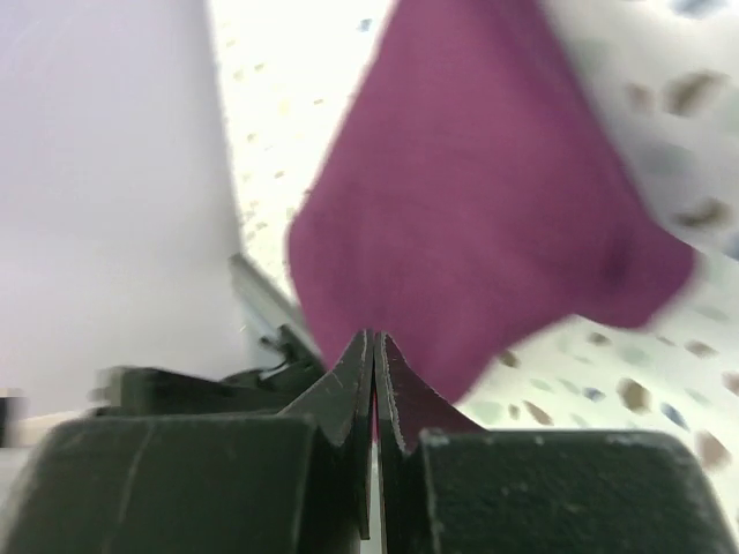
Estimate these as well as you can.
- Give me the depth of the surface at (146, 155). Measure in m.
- Roughly 0.62 m.
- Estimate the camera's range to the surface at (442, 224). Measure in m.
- The surface at (442, 224) sits about 0.23 m away.
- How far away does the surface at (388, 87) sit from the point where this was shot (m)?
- About 0.24 m from the camera.
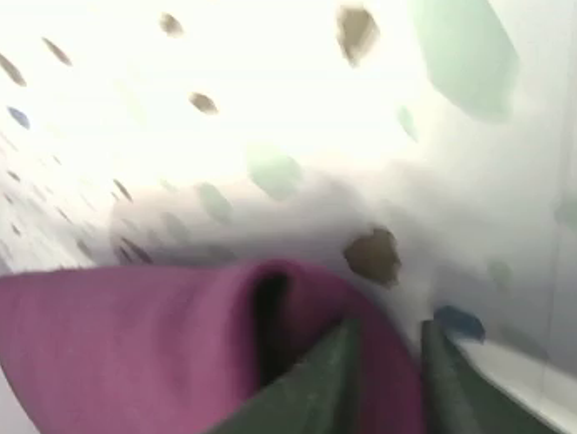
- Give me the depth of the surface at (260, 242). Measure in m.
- Roughly 0.20 m.
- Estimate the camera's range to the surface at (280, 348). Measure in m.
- The surface at (280, 348) sits about 0.14 m away.
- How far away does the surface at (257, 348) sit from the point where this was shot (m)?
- About 0.14 m from the camera.
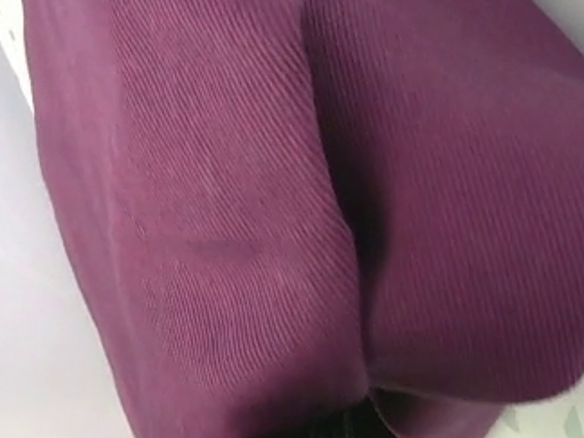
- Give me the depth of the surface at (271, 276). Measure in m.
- Roughly 0.10 m.
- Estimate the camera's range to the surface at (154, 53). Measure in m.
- The surface at (154, 53) sits about 0.11 m away.
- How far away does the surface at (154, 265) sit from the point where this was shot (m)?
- About 0.12 m from the camera.
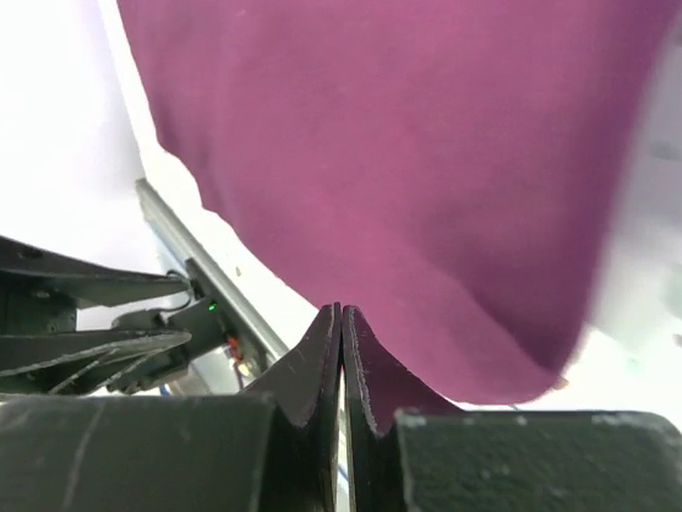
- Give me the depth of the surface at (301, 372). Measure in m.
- Roughly 0.09 m.
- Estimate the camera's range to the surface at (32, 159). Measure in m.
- The surface at (32, 159) sits about 0.65 m away.
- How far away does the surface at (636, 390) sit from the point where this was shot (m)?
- About 0.18 m from the camera.
